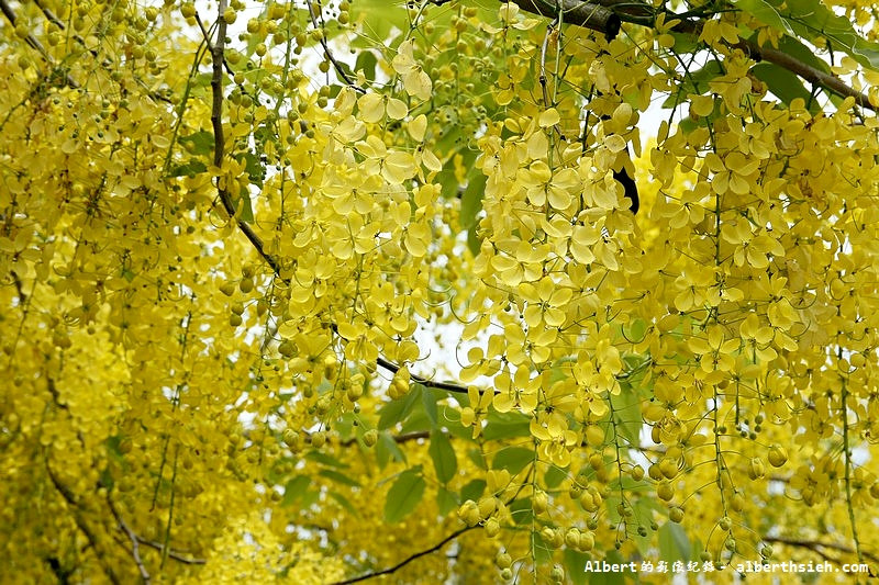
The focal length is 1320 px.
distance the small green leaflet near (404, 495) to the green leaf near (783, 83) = 0.92 meters
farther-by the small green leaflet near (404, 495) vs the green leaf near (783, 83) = 0.50 meters
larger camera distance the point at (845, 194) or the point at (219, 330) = the point at (219, 330)
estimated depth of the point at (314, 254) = 1.45 meters
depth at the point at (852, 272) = 1.59 meters
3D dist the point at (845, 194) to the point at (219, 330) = 0.87 meters
